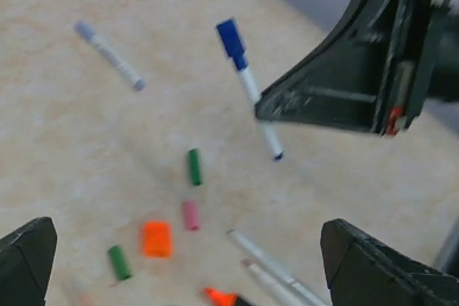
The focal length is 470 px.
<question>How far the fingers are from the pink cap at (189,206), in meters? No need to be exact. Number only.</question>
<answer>0.32</answer>
